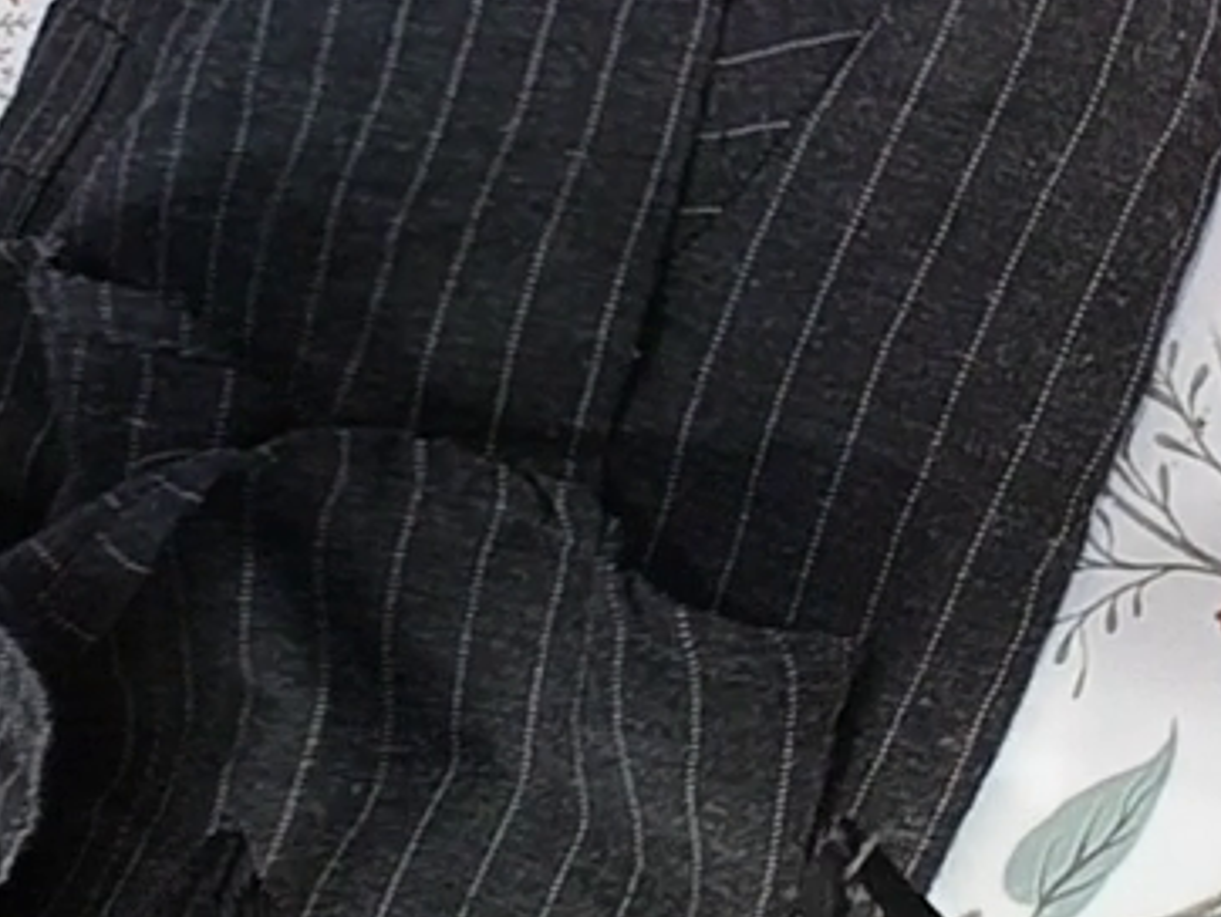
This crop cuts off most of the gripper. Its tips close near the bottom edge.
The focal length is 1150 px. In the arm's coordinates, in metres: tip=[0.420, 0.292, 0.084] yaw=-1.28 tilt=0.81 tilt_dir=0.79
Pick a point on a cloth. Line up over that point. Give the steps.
Cloth: pixel (467, 460)
Going straight down, the gripper lands at: (695, 793)
Error right in the image ≈ -0.032 m
Error up in the image ≈ 0.045 m
Image right, in the arm's axes = (cos(yaw), sin(yaw)) = (cos(-1.28), sin(-1.28)) = (0.287, -0.958)
Image up, in the arm's axes = (-sin(yaw), cos(yaw)) = (0.958, 0.287)
Move = error right × image right + error up × image up = -0.032 × (0.287, -0.958) + 0.045 × (0.958, 0.287) = (0.034, 0.044) m
Target = tip + move = (0.420, 0.292) + (0.034, 0.044) = (0.454, 0.336) m
Length of the move = √(0.034² + 0.044²) = 0.056 m
Already lined up (within 0.02 m)? 0.056 ≥ 0.02, so no
